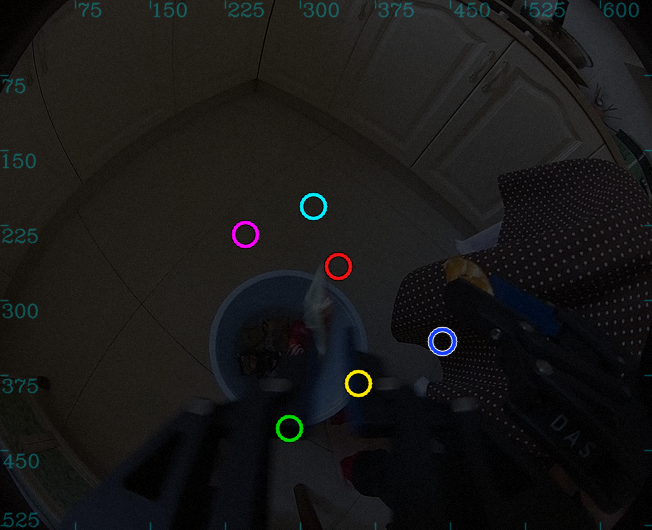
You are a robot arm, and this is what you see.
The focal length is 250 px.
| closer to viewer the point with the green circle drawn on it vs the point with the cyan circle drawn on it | The point with the green circle drawn on it. |
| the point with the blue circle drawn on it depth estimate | 38 centimeters. |
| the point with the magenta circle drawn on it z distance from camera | 67 centimeters. |
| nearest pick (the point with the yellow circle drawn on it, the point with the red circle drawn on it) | The point with the yellow circle drawn on it. |
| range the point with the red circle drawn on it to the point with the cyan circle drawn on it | 21 centimeters. |
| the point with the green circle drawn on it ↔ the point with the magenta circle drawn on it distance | 65 centimeters. |
